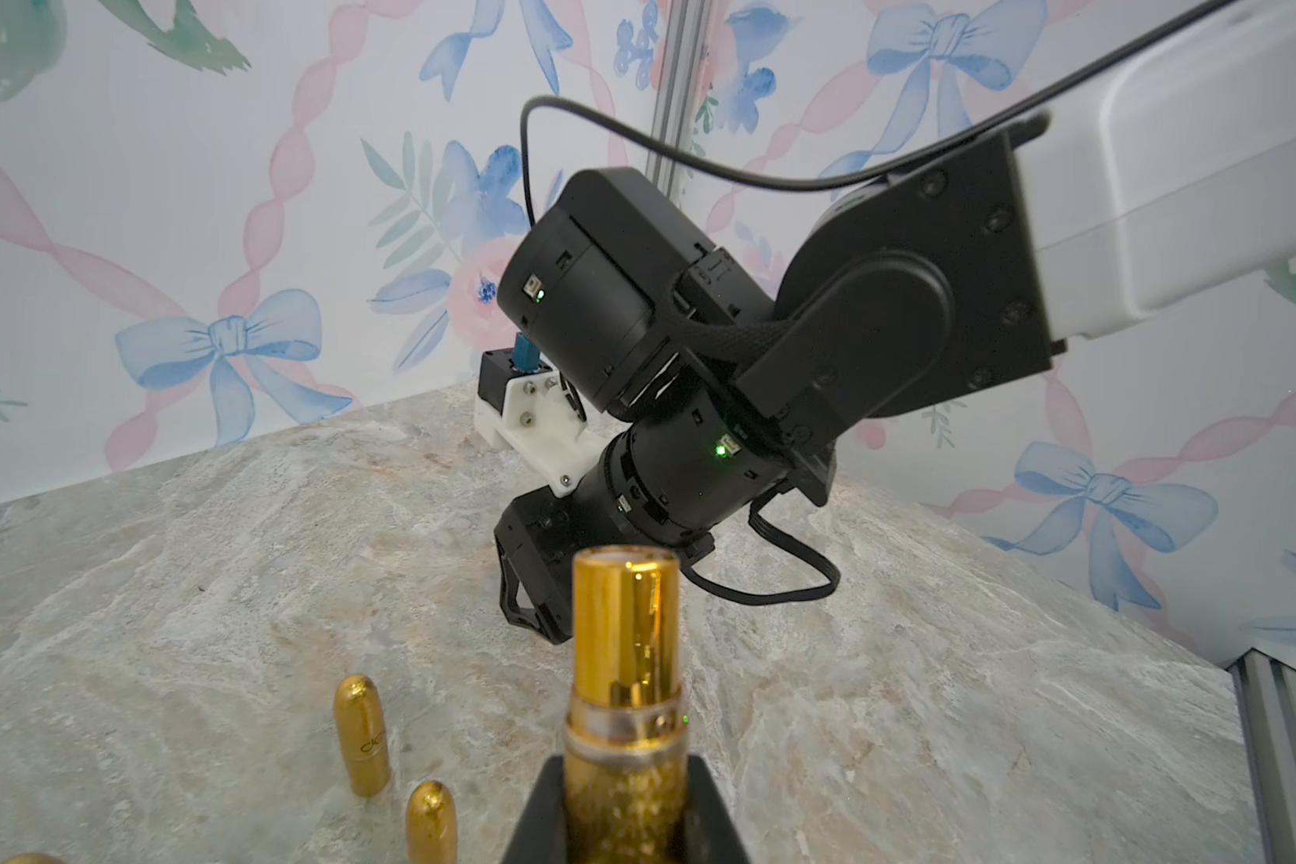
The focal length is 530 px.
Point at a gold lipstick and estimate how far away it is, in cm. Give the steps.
Position in the image: (623, 735)
Opposite edges: (566, 742), (686, 742)
Apparent size = 686 − 566 = 120 px
True size ≈ 1.6 cm
Depth = focal length × true size ÷ apparent size = 530 × 1.6 ÷ 120 = 7.1 cm
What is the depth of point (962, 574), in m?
0.475
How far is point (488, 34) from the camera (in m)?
0.475
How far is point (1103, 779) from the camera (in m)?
0.336
